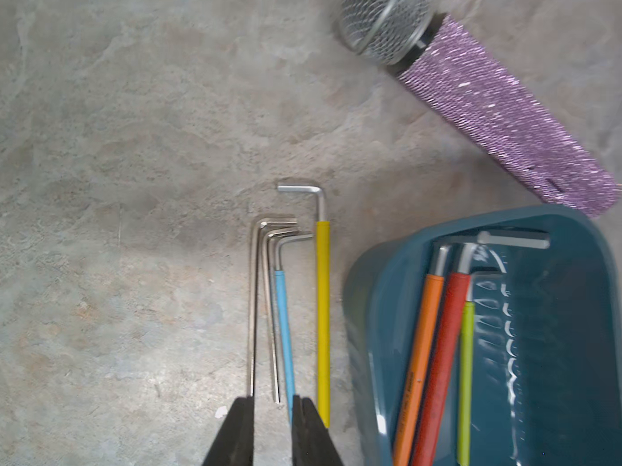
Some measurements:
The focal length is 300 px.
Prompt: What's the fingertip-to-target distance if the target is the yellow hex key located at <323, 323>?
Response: 11.9 cm

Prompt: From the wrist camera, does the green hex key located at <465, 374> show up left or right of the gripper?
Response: Right

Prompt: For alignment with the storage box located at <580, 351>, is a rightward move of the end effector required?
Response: Yes

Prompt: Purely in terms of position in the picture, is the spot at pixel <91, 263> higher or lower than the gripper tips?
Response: Higher

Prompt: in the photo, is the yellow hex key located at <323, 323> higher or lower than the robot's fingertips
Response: Higher

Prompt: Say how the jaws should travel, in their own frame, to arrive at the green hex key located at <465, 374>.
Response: Right 14.5 cm, then down 11.0 cm, then forward 9.8 cm

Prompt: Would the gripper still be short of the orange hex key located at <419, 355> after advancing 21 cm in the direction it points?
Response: No

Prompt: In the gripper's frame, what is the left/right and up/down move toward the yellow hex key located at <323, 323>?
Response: Right 3.1 cm, then down 6.1 cm

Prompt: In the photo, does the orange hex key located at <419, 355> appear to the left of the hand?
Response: No

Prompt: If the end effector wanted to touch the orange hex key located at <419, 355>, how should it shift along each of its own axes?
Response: Right 10.4 cm, then down 8.9 cm, then forward 9.6 cm

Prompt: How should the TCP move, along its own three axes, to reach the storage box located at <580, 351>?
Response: Right 20.4 cm, then down 7.0 cm, then forward 8.3 cm

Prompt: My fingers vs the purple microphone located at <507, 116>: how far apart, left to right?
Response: Right 15.7 cm

